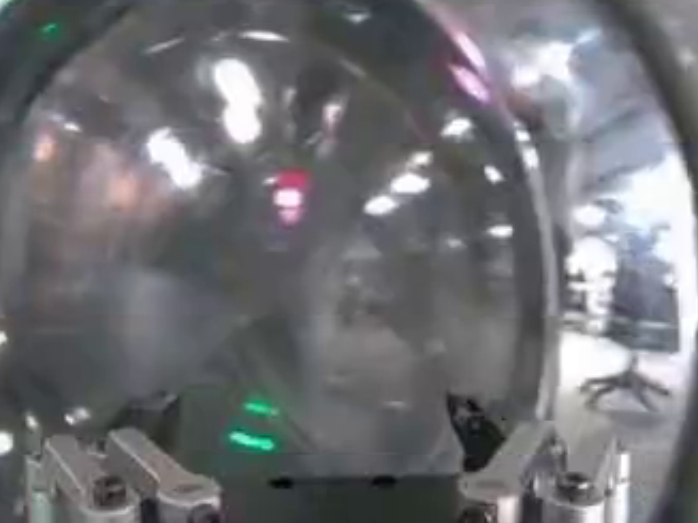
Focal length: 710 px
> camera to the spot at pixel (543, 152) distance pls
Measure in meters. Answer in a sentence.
The distance from the camera to the spot at pixel (543, 152) is 0.390 m.
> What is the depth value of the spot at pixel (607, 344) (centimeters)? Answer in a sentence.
The spot at pixel (607, 344) sits 38.8 cm from the camera.
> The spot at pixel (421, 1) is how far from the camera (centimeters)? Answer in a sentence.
The spot at pixel (421, 1) has a depth from the camera of 39.2 cm.
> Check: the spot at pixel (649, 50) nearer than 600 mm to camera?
yes
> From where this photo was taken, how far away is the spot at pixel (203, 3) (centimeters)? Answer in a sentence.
Relative to the camera, the spot at pixel (203, 3) sits at a depth of 45.8 cm.
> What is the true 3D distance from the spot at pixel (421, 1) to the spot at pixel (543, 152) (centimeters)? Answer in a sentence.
Measured in 3D, the distance from the spot at pixel (421, 1) to the spot at pixel (543, 152) is 10.7 cm.
